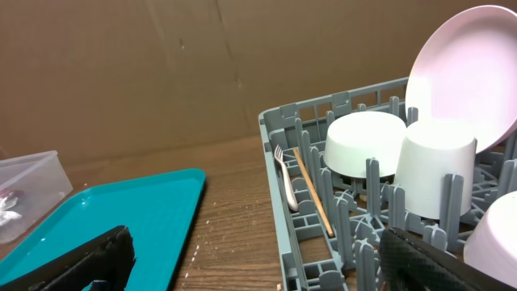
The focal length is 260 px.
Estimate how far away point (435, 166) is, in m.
0.247
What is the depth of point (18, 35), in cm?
61.9
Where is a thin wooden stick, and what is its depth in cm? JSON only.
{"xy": [295, 149], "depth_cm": 49.1}
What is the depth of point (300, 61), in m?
0.563
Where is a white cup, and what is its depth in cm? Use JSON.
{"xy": [439, 145], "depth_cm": 24.4}
